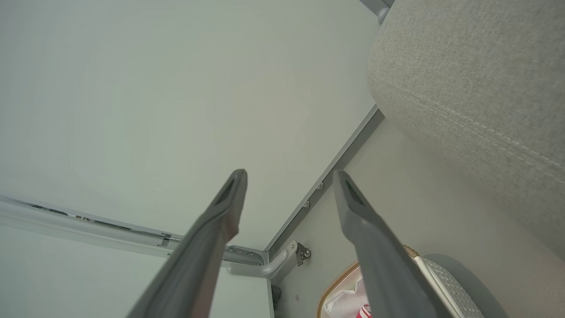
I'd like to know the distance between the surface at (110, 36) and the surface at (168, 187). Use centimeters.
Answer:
About 44.7 centimeters.
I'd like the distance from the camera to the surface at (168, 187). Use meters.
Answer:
Somewhere near 0.716 meters.
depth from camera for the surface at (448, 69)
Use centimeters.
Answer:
19.6 centimeters from the camera.
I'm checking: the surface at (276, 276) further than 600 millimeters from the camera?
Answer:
yes
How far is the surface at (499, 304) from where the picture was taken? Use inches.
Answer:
13.0 inches from the camera.
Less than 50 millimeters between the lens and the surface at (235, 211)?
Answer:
no
